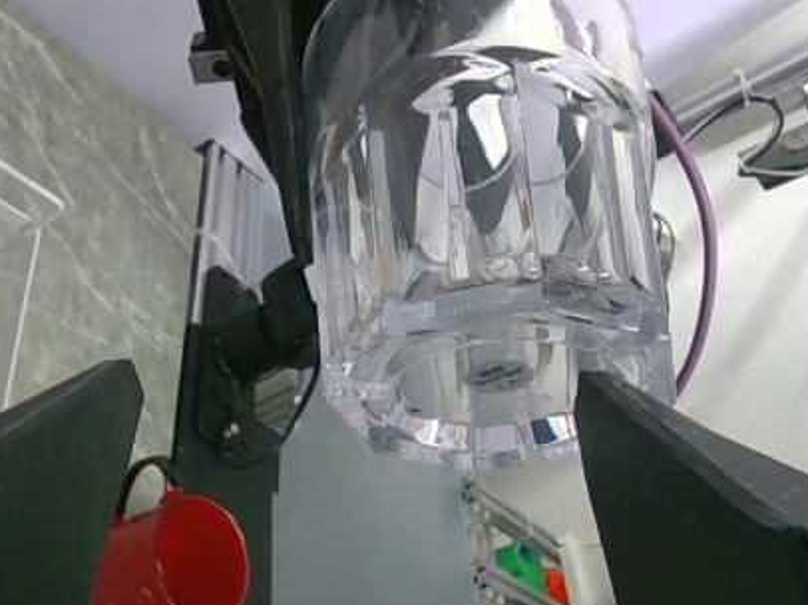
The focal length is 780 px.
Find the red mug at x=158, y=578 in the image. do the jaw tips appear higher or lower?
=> In the image, the jaw tips appear higher than the red mug at x=158, y=578.
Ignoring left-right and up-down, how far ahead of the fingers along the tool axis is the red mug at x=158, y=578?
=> Roughly 8.4 cm ahead of the tips.
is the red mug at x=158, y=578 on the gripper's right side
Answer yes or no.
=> no
